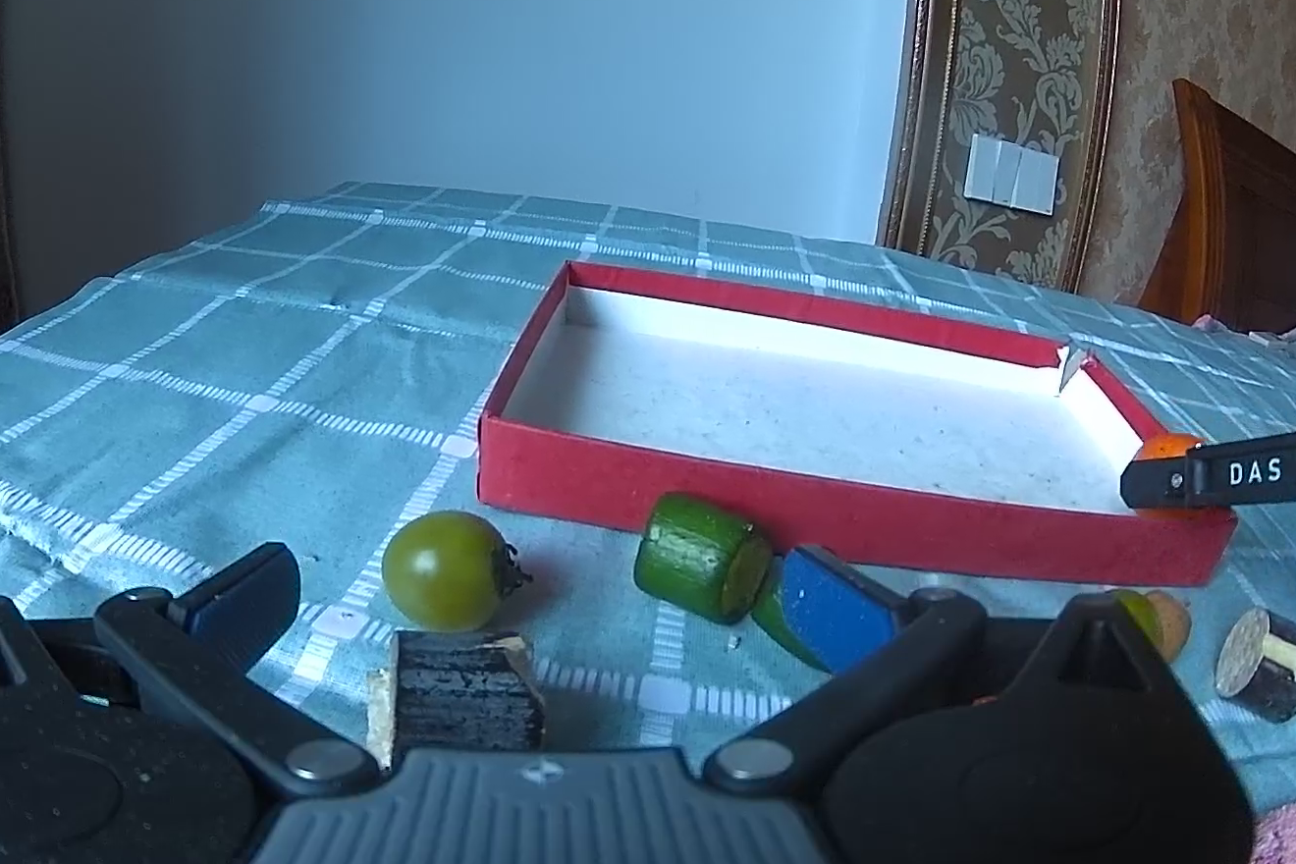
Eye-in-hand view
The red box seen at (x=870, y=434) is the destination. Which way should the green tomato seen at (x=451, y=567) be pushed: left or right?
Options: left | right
right
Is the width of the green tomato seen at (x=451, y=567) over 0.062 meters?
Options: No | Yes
No
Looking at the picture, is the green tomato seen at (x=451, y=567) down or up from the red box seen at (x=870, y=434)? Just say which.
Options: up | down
down
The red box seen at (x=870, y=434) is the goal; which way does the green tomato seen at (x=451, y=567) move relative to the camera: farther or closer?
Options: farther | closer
farther
